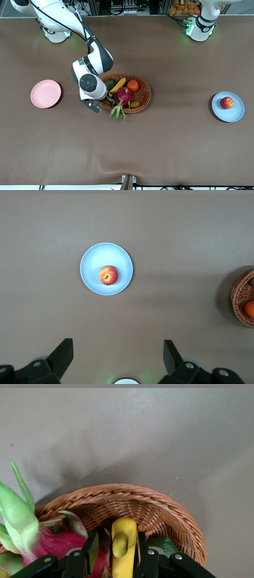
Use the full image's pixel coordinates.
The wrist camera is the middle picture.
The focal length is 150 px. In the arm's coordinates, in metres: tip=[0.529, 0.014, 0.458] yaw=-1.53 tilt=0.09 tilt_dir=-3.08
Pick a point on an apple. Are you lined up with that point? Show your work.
Apple: pixel (108, 274)
Where the gripper would land: (125, 286)
Offset right in the image ≈ -0.060 m
Offset up in the image ≈ 0.050 m
Image right, in the arm's axes = (cos(yaw), sin(yaw)) = (cos(-1.53), sin(-1.53)) = (0.041, -0.999)
Image up, in the arm's axes = (-sin(yaw), cos(yaw)) = (0.999, 0.041)
Move = offset right × image right + offset up × image up = -0.060 × (0.041, -0.999) + 0.050 × (0.999, 0.041) = (0.047, 0.062) m
New position = tip + move = (0.529, 0.014) + (0.047, 0.062) = (0.576, 0.076) m
Distance to move = √(0.047² + 0.062²) = 0.078 m
Lined up (within 0.02 m)? 0.078 ≥ 0.02, so no
